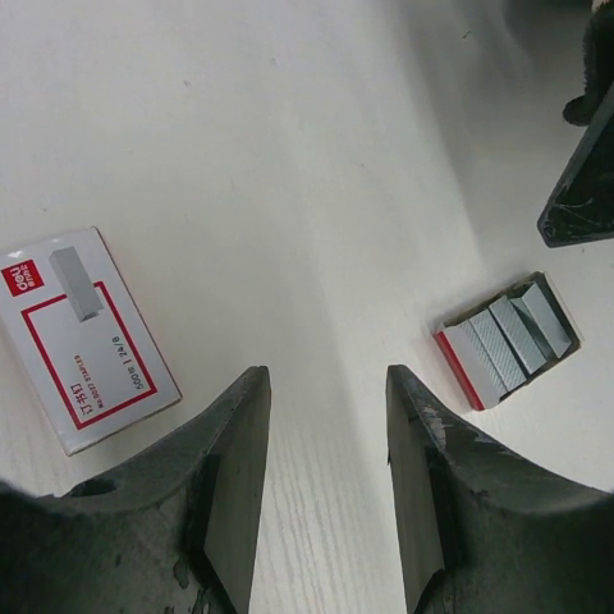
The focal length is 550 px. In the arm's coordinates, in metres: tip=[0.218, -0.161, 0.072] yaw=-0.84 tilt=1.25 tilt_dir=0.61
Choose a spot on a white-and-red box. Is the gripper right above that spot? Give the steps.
White-and-red box: pixel (56, 291)
Where the gripper would land: (267, 414)
Gap right in the picture ~ -0.076 m
Gap up in the picture ~ 0.034 m
Picture right, in the arm's axes = (cos(yaw), sin(yaw)) = (cos(-0.84), sin(-0.84)) = (0.667, -0.745)
Picture up, in the arm's axes = (-sin(yaw), cos(yaw)) = (0.745, 0.667)
Move = gap right * picture right + gap up * picture up = -0.076 * (0.667, -0.745) + 0.034 * (0.745, 0.667) = (-0.025, 0.079) m
Target = tip + move = (0.218, -0.161) + (-0.025, 0.079) = (0.193, -0.082) m
Length of the move = sqrt((-0.025)**2 + 0.079**2) = 0.083 m
Lined up (within 0.02 m)? 0.083 >= 0.02, so no
